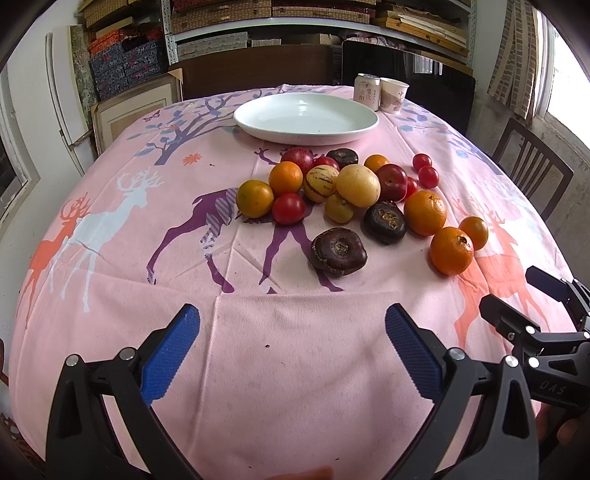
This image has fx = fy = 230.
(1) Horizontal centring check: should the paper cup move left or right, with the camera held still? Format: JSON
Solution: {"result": "left"}
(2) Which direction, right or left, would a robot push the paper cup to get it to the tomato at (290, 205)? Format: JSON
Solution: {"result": "left"}
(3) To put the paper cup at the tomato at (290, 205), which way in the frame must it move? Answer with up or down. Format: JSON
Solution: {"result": "down"}
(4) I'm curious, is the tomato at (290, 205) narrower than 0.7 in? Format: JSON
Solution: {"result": false}
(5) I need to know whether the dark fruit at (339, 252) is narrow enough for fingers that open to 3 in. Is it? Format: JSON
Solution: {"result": true}
